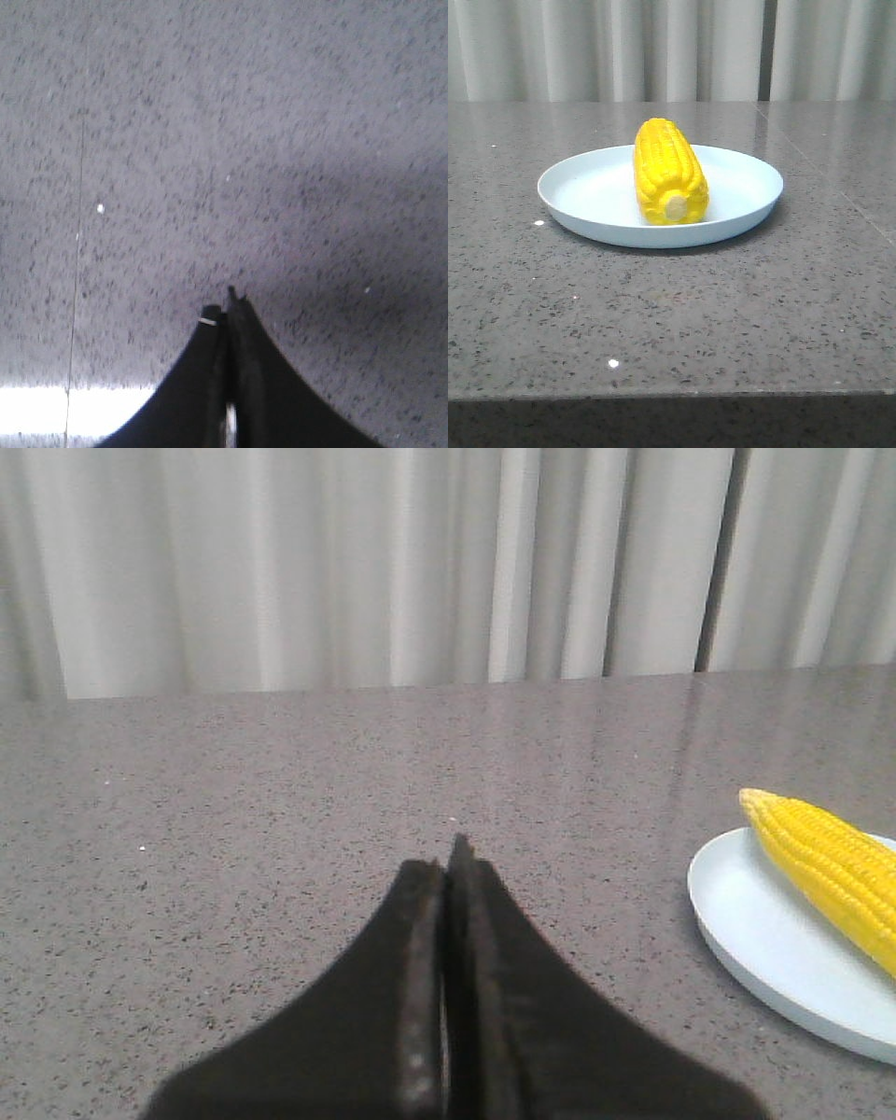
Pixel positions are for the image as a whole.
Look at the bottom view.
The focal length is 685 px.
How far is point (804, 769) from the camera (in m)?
0.56
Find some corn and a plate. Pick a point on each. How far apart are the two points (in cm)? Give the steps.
Corn: at (832, 870), depth ~ 36.2 cm
Plate: at (754, 930), depth ~ 37.4 cm
Difference in the image plane ~ 5.0 cm
Depth difference = 37.4 - 36.2 = 1.2 cm
Straight-line distance = sqrt(difference in the image plane**2 + depth difference**2) = sqrt(5.0**2 + 1.2**2) = 5.1 cm
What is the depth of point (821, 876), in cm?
36.6
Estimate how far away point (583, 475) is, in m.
0.69
